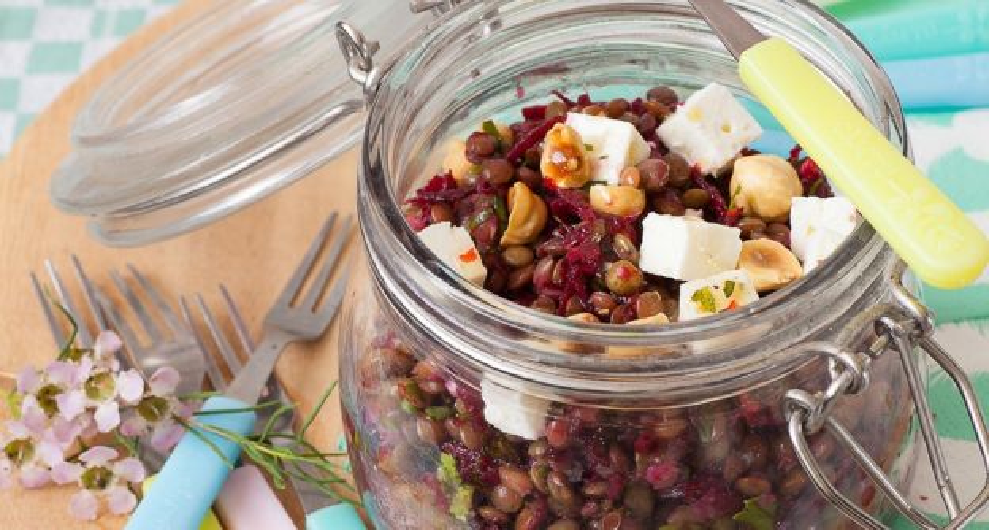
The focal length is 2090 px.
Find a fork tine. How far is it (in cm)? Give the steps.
Position in the image: (305, 265)
Endpoints: (281, 305), (335, 211)
Span in pixels = sqrt((335 - 281)**2 + (305 - 211)**2) = 108 px
Physical span ~ 2.4 cm
Depth = focal length * physical span / span in pixels = 2090 * 2.4 / 108 = 46.4 cm
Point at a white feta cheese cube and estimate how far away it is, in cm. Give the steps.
Position in the image: (709, 129)
Endpoints: (660, 138), (753, 118)
Span in pixels = sqrt((753 - 660)**2 + (138 - 118)**2) = 95 px
Physical span ~ 1.8 cm
Depth = focal length * physical span / span in pixels = 2090 * 1.8 / 95 = 39.6 cm
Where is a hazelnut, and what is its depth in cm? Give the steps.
Position in the image: (764, 186)
Endpoints: (734, 172), (791, 199)
Span in pixels = sqrt((791 - 734)**2 + (199 - 172)**2) = 63 px
Physical span ~ 1.2 cm
Depth = focal length * physical span / span in pixels = 2090 * 1.2 / 63 = 39.8 cm
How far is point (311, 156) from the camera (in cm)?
45.5
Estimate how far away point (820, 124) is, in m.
0.347
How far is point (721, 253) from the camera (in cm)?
37.1
